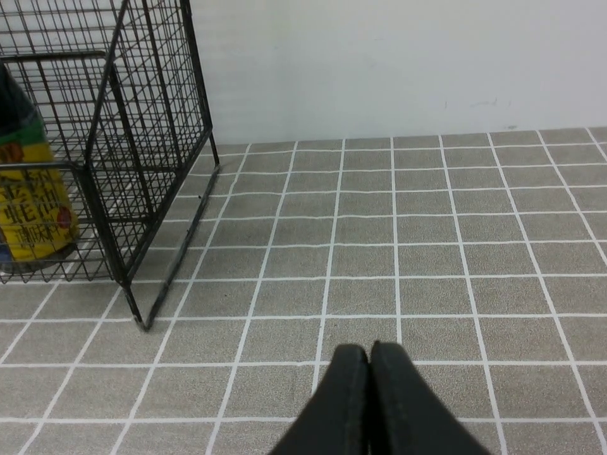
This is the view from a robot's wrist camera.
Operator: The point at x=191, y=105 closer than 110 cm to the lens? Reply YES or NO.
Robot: YES.
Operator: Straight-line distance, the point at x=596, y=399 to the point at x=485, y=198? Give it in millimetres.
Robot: Around 216 mm.
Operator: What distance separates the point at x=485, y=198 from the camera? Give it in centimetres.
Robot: Around 47.3 cm.
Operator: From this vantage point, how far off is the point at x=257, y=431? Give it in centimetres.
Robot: Around 29.9 cm.
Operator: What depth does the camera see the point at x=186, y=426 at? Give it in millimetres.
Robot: Around 307 mm.
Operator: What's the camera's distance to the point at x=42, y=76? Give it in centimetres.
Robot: Around 56.2 cm.
